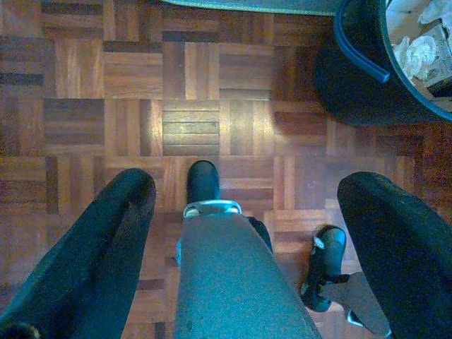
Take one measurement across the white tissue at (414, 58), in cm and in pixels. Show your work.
Actual size ≈ 6.4 cm
Edge pixels: (414, 39), (414, 75)
Apparent size = 75 − 39 = 36 px
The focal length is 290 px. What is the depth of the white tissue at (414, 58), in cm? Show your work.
Distance = focal length × actual size / apparent size = 290 × 6.4 / 36 = 51.6 cm
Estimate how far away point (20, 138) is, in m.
0.59
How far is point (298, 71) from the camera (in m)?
0.65
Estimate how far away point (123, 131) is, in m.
0.61
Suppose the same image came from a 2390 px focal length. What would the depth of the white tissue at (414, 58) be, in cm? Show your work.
Distance = focal length × actual size / apparent size = 2390 × 6.4 / 36 = 424.9 cm
